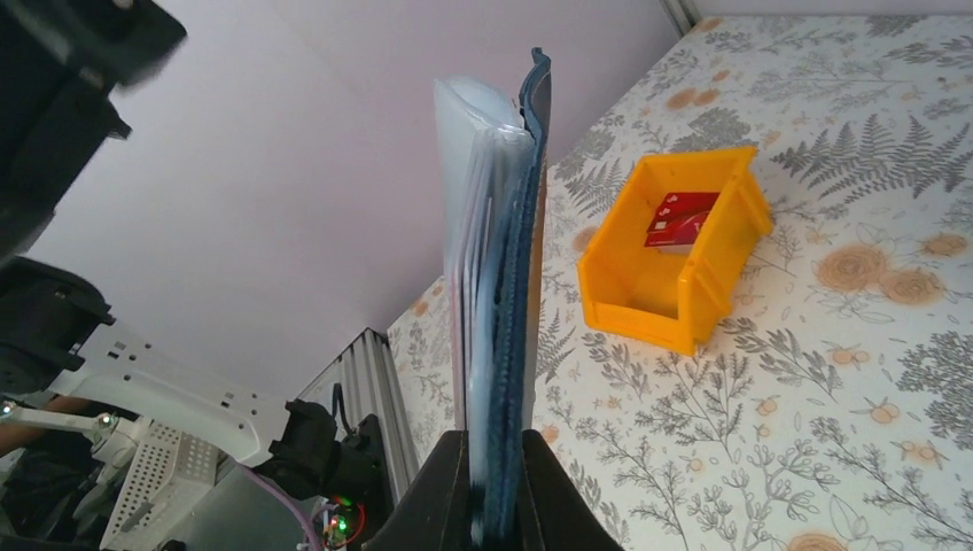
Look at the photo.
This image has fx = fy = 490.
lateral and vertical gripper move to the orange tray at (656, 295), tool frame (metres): 0.155 right, 0.152 down
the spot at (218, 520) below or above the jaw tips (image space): below
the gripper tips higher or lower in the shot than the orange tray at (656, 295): lower
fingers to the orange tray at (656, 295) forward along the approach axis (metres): 0.368
